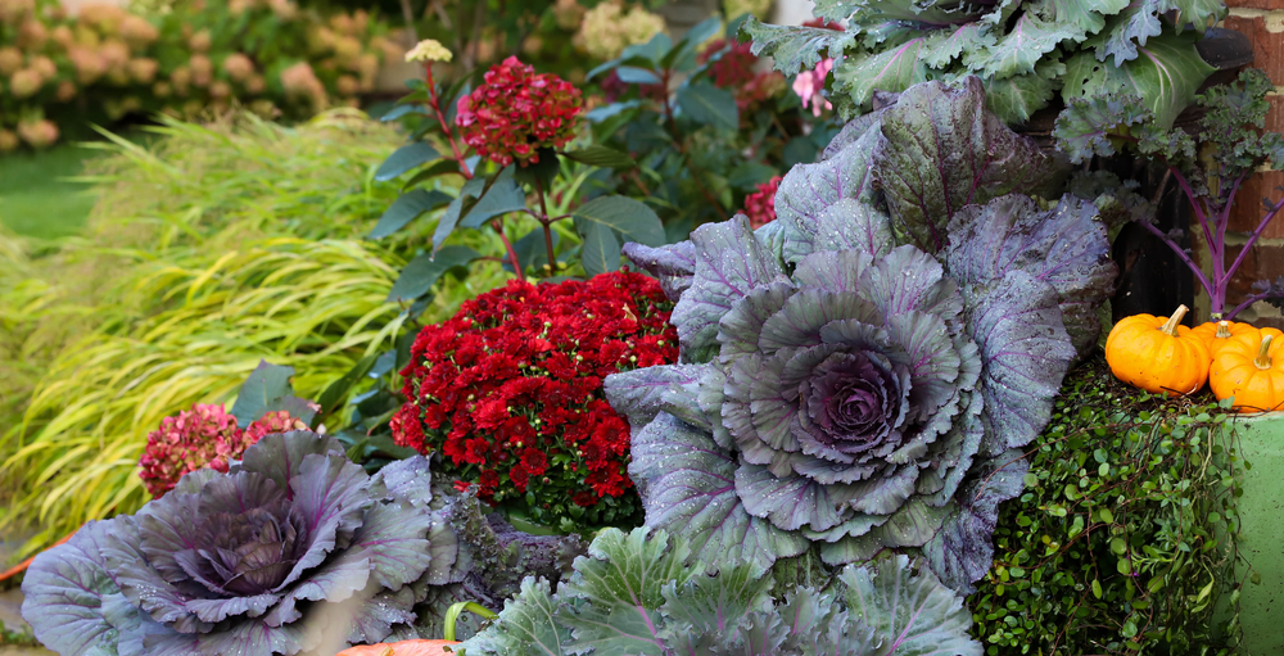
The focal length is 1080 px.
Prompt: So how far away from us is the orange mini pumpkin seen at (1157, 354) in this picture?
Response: It's about 71.3 cm away.

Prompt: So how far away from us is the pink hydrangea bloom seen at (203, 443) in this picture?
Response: It's about 97.4 cm away.

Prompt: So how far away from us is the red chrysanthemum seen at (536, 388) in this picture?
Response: It's about 90.0 cm away.

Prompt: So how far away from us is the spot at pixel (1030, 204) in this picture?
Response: It's about 78.0 cm away.

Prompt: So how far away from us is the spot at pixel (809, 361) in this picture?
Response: It's about 78.2 cm away.

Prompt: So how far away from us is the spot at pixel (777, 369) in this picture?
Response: It's about 78.4 cm away.

